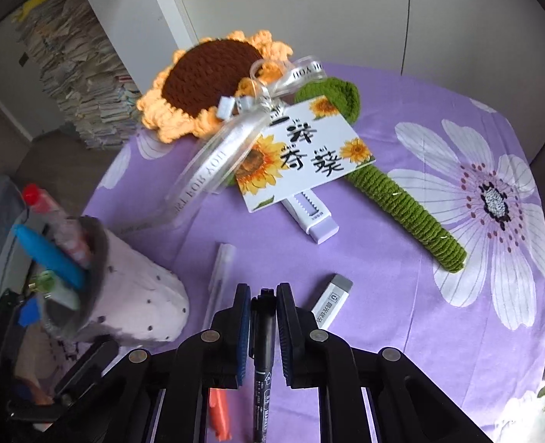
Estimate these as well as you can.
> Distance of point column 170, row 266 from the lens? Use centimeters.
~19.2 centimeters.
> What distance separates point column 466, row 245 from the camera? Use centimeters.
~15.9 centimeters.
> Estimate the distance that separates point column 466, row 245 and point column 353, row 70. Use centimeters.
~28.6 centimeters.
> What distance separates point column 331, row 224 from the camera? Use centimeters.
~17.7 centimeters.
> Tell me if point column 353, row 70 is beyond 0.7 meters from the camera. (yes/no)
No.
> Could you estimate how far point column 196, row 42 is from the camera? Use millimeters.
~495 millimeters.
